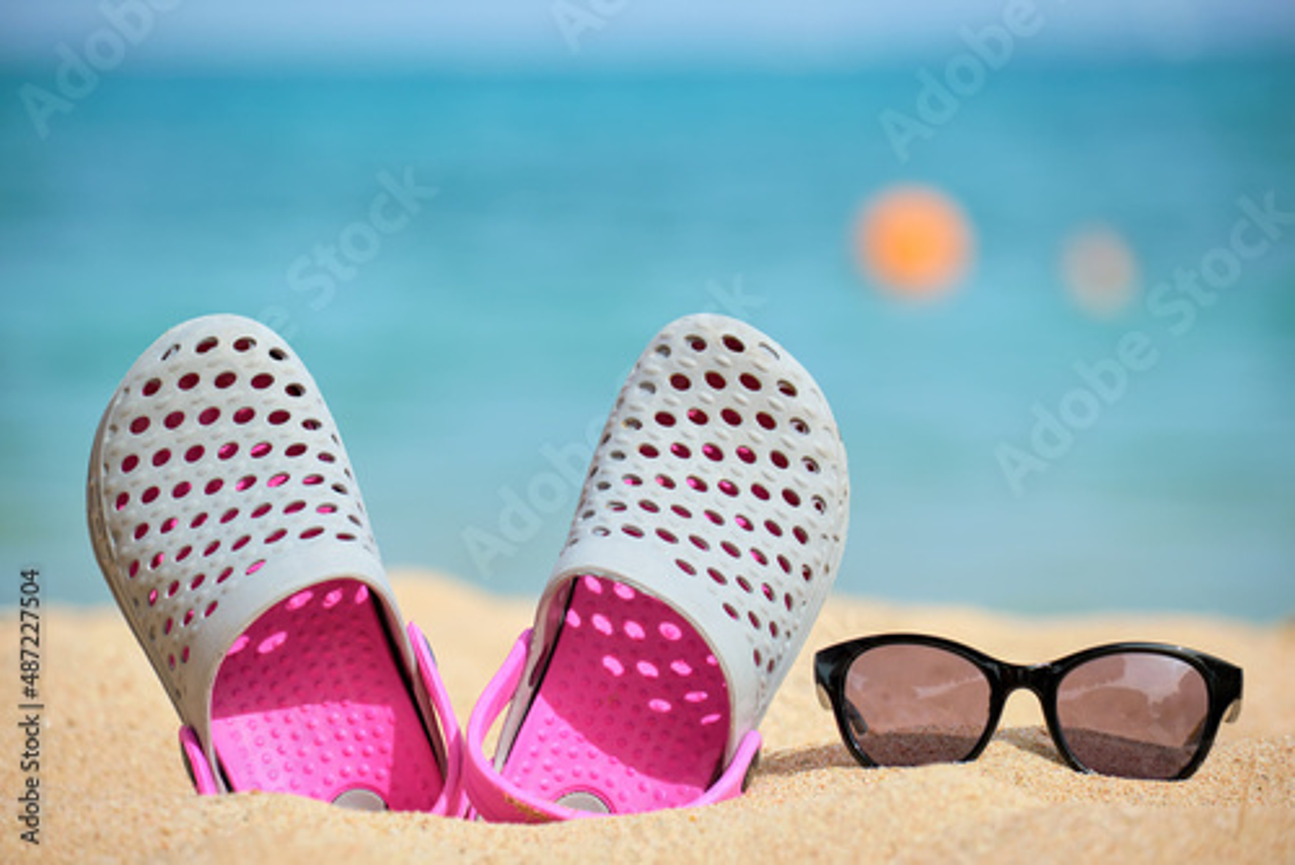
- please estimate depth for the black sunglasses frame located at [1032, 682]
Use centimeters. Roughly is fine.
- 68 cm.
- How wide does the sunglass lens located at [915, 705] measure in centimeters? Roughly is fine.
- 5 cm.
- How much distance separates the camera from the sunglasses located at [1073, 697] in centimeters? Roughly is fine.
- 68 cm.
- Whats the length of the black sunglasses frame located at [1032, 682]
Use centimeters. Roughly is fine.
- 14 cm.
